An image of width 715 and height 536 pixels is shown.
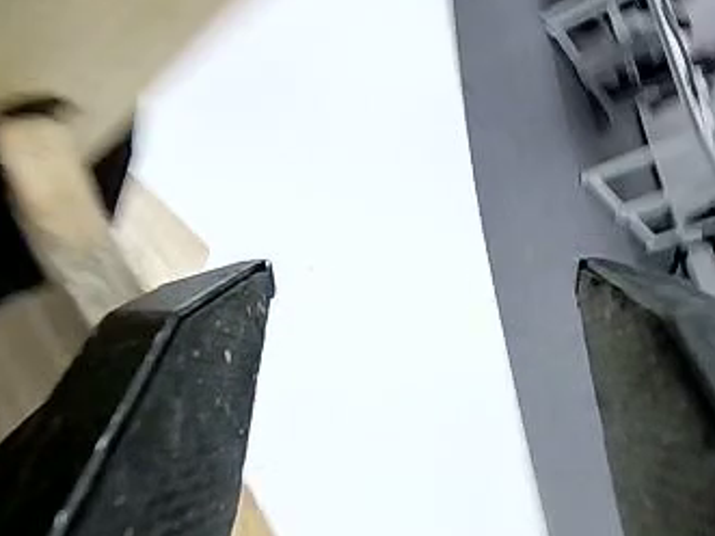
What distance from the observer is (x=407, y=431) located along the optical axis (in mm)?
345

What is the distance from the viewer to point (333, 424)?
0.30m

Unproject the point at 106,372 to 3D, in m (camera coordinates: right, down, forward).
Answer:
(-0.024, 0.010, 0.068)

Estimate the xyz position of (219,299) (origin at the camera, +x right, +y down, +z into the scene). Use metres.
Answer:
(-0.017, 0.004, 0.083)

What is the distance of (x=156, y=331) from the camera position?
0.07 meters

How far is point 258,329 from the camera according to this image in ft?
0.32

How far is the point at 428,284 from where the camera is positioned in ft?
1.32

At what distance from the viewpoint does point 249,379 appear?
0.310 ft

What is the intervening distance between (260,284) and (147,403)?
0.04 metres

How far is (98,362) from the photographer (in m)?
0.07

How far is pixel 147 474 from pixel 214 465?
0.02 m

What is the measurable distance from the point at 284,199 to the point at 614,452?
0.818 ft

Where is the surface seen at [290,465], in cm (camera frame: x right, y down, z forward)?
(-2.7, 8.1, 27.9)

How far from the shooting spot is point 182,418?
7.3cm

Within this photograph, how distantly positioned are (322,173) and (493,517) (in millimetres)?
221

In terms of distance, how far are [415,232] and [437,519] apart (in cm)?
16.5

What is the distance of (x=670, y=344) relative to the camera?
0.07 meters

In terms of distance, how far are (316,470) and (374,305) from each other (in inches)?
3.76
